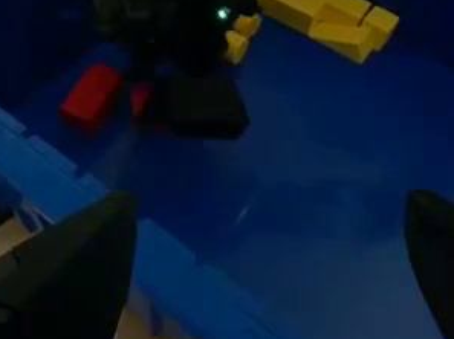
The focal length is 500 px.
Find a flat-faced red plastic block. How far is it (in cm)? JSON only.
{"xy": [86, 107], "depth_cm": 43.0}
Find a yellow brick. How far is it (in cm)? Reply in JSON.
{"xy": [344, 38], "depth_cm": 51.6}
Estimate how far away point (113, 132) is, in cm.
45.0
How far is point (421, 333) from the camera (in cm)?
36.7
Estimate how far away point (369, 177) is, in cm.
44.2
